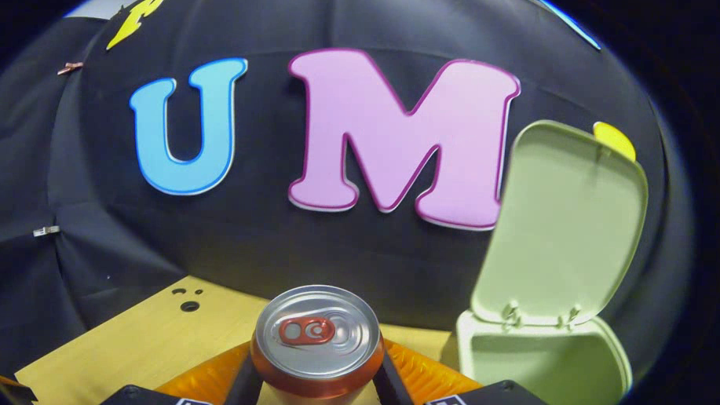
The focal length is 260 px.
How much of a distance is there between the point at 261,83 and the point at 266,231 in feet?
1.040

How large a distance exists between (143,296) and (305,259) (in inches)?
26.15

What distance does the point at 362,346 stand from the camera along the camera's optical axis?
0.085 meters

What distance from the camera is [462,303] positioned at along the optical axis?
45.8 cm

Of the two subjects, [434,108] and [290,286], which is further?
[290,286]

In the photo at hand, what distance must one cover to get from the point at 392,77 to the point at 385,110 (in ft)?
0.203

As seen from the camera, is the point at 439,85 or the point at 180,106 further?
the point at 180,106

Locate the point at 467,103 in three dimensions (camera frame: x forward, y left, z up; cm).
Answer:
(32.3, -16.4, 16.8)

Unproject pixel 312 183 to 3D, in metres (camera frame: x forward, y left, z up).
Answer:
(0.406, 0.075, 0.036)

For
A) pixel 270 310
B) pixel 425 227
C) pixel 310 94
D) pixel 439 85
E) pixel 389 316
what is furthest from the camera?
pixel 389 316

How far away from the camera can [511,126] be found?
1.048ft

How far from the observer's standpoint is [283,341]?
82mm

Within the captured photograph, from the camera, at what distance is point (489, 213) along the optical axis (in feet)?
1.213

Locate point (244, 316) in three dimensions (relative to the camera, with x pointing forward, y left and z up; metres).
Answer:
(0.521, 0.281, -0.320)

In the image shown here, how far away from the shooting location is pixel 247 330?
47.1 cm

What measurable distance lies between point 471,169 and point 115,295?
1.101 metres

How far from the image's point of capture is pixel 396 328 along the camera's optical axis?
1.773ft

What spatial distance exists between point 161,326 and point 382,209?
0.600 meters

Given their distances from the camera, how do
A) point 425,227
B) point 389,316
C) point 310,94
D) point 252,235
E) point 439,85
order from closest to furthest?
point 439,85
point 310,94
point 425,227
point 252,235
point 389,316

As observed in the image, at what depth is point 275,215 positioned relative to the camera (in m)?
0.445

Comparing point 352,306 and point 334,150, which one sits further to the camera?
point 334,150

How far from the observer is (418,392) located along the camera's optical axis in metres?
0.070

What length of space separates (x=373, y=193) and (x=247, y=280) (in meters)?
0.419
